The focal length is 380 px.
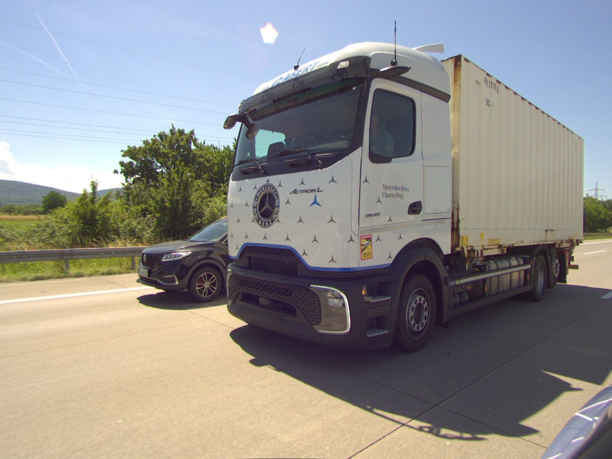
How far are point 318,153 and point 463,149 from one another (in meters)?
2.30

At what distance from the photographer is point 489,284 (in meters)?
6.47

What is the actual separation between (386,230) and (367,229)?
0.20 metres

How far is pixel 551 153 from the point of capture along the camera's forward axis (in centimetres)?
818

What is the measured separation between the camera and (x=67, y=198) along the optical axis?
18247mm

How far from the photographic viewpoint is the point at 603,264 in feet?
51.8

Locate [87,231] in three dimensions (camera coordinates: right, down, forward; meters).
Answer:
(-11.04, 0.10, 18.57)

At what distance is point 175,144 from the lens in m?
30.5

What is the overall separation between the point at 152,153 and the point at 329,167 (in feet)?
86.2

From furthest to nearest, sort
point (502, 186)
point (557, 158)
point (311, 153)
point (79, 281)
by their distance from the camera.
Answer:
1. point (79, 281)
2. point (557, 158)
3. point (502, 186)
4. point (311, 153)

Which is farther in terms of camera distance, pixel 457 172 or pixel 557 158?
pixel 557 158

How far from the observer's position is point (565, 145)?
9.01 m

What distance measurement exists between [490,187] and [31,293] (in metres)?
9.05

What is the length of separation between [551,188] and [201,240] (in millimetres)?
7498

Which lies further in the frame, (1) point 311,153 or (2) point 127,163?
(2) point 127,163

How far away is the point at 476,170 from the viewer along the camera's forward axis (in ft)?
19.0

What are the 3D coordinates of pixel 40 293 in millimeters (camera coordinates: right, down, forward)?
(-5719, 1322, 7851)

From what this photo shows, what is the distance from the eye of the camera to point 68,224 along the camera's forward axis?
62.2 ft

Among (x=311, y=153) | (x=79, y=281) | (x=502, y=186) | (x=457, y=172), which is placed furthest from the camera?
(x=79, y=281)

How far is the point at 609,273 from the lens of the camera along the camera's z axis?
42.0 feet

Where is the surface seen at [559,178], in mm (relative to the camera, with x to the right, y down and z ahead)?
(5604, -1097, 8765)

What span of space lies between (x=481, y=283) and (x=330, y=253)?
11.2ft

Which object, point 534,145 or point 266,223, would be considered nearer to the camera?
point 266,223
